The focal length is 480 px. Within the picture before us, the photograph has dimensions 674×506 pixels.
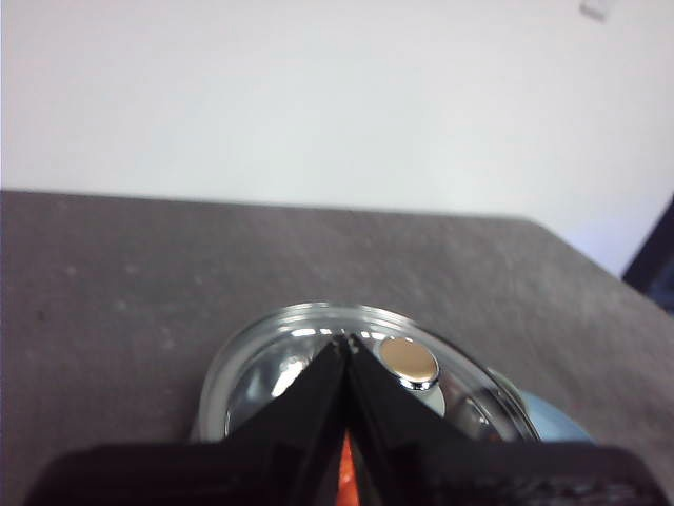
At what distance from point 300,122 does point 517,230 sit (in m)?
0.586

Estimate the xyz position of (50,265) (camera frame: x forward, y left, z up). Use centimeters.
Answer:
(55.9, 34.2, -1.4)

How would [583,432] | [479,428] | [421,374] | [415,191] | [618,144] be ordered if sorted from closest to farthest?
[421,374] < [479,428] < [583,432] < [415,191] < [618,144]

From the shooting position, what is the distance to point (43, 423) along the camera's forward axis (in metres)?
0.395

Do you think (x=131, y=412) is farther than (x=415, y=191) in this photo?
No

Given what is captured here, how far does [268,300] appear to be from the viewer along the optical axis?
2.033 ft

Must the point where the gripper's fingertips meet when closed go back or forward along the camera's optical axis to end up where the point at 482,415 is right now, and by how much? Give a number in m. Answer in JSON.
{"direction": "forward", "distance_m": 0.242}

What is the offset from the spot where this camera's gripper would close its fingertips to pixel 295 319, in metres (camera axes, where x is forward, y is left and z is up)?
(0.252, 0.040, -0.027)

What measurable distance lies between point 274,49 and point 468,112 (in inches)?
15.89

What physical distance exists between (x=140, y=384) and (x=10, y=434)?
0.107m

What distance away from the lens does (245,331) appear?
13.78 inches

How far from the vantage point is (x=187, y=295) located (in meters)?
0.583

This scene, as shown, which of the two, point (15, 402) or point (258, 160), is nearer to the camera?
point (15, 402)

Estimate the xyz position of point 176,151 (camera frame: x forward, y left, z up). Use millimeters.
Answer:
(725, 254, 155)

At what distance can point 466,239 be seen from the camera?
0.969 m

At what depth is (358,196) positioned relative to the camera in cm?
92.5

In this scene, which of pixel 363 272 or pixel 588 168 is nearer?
pixel 363 272

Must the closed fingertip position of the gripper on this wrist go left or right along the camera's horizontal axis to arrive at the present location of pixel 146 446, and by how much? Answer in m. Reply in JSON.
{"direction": "left", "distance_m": 0.024}

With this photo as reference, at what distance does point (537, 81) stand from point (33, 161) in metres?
0.878

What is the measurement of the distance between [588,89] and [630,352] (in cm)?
55.8

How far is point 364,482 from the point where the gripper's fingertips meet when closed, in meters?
0.041

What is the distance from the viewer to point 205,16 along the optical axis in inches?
25.13

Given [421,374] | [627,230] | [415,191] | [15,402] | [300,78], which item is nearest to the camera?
[421,374]

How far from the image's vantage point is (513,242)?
3.373ft

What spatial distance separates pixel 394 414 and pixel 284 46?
2.322 feet

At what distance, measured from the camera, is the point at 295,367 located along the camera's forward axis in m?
0.384

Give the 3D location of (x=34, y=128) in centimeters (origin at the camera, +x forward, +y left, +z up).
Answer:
(63.0, 40.8, 16.5)
